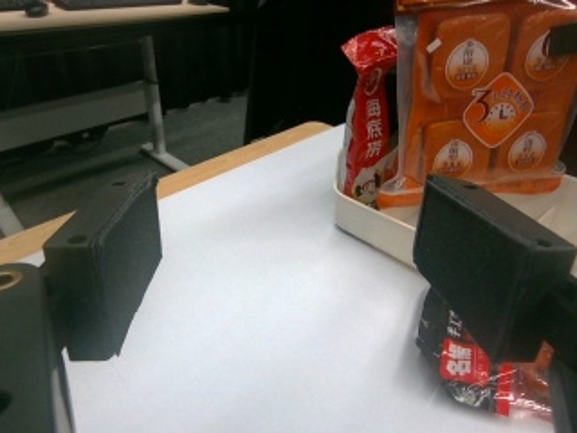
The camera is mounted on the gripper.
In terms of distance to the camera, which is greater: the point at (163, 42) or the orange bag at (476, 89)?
Probably the point at (163, 42).
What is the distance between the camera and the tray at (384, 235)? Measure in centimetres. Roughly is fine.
40 centimetres.
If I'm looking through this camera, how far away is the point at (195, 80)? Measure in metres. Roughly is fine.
2.52 metres or so.
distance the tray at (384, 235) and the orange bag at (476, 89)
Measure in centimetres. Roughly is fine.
Straight line: 15 centimetres.
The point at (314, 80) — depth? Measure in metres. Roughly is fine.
1.54 metres from the camera.
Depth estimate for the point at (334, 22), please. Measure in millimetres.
Maybe 1439 millimetres.
